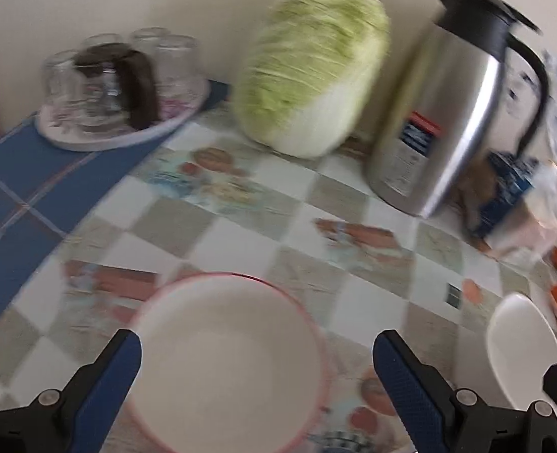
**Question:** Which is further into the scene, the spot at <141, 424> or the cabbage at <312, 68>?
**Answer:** cabbage at <312, 68>

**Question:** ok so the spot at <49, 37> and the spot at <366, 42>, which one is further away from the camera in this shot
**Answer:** spot at <49, 37>

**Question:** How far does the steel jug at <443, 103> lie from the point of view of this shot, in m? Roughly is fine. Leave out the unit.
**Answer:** 0.26

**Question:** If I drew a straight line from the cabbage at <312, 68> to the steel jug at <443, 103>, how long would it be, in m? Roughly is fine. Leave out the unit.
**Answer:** 0.14

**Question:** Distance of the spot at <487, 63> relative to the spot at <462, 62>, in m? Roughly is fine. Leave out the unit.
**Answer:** 0.03

